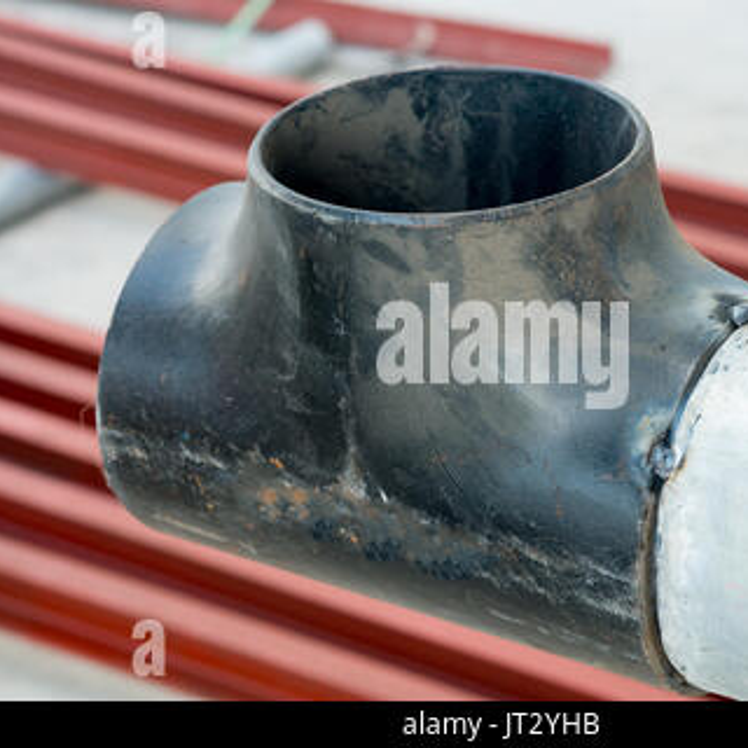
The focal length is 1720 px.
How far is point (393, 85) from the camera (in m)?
0.738
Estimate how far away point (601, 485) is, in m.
0.625
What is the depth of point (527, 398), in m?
0.636
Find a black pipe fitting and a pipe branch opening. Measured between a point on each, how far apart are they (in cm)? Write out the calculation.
Black pipe fitting: pixel (440, 447), depth ≈ 64.2 cm
Pipe branch opening: pixel (447, 139), depth ≈ 75.2 cm
Offset across the image ≈ 13.0 cm
Depth offset = 75.2 − 64.2 = 11.0 cm
Total distance = √(offset across the image² + depth offset²) = √(13.0² + 11.0²) = 17.0 cm
